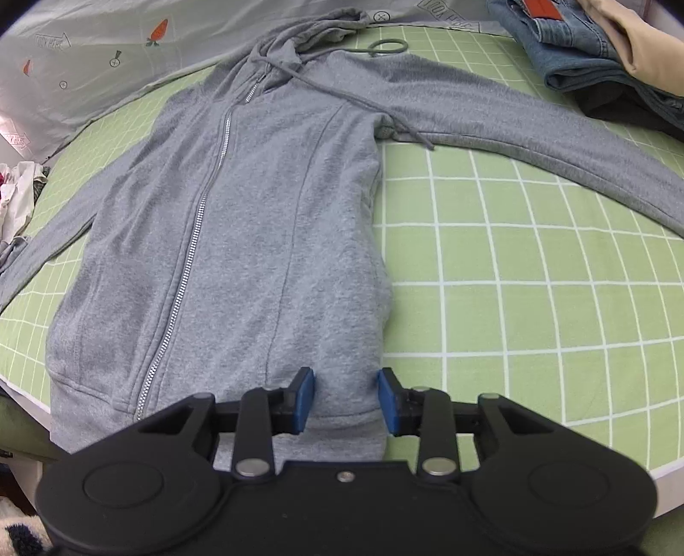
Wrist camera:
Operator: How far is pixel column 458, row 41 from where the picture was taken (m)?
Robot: 0.354 meters
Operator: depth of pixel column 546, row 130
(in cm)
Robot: 24.0 centimeters
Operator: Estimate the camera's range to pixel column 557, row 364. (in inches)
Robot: 6.5 inches
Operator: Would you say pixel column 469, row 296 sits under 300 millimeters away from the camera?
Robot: yes
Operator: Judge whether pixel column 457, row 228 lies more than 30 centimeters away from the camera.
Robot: no
